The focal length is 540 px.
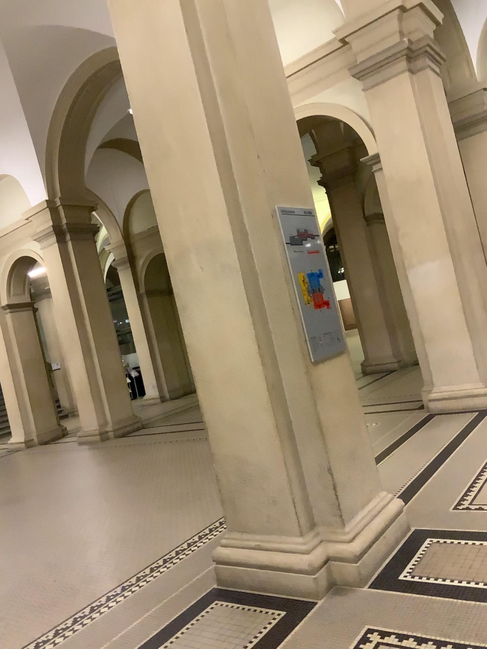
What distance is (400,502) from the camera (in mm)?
3650

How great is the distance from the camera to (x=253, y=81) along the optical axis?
312cm

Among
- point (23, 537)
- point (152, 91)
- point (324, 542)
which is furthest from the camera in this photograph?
point (23, 537)

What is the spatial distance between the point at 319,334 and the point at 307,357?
18 centimetres

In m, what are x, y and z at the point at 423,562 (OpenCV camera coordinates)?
(0.96, 1.31, 2.88)

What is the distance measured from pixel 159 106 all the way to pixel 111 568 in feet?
10.1

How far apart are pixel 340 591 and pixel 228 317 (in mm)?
1552

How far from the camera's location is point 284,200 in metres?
3.16

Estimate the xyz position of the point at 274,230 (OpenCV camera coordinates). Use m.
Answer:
(0.18, -0.49, 3.06)

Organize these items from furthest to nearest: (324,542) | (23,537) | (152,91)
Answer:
(23,537)
(152,91)
(324,542)

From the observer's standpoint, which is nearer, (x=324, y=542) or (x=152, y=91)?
(x=324, y=542)

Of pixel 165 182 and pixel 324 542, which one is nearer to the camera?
pixel 324 542

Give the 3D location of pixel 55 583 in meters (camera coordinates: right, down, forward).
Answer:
(-1.28, 1.82, 3.70)

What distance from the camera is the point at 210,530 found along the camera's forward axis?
4055mm

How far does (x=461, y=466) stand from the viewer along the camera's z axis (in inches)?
165

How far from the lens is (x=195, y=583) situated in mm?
3291

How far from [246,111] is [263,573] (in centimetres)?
257

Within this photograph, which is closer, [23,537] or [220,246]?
[220,246]

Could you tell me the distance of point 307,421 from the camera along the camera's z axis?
2.97 metres

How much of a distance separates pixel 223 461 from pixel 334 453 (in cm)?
67

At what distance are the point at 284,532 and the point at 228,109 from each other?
2382 mm

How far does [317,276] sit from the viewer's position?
3211mm

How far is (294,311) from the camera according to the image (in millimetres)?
3023
